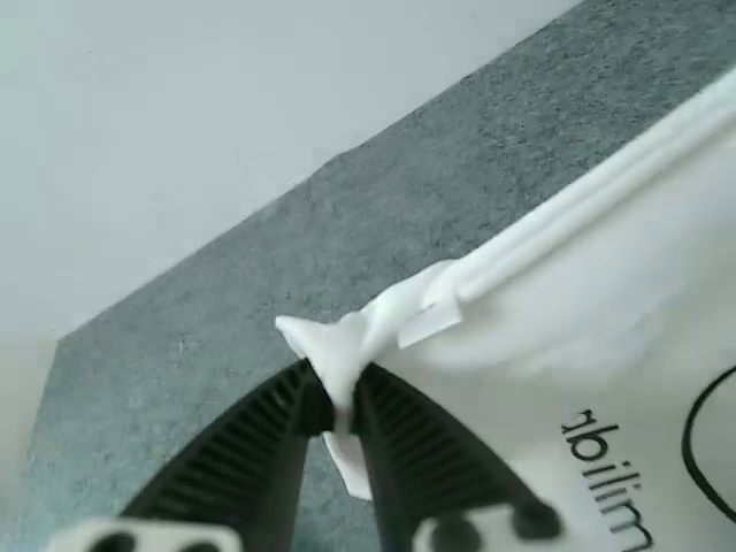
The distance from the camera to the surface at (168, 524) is 7.6 centimetres.
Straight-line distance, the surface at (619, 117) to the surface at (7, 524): 57.2 centimetres.
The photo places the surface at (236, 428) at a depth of 9.9 centimetres.
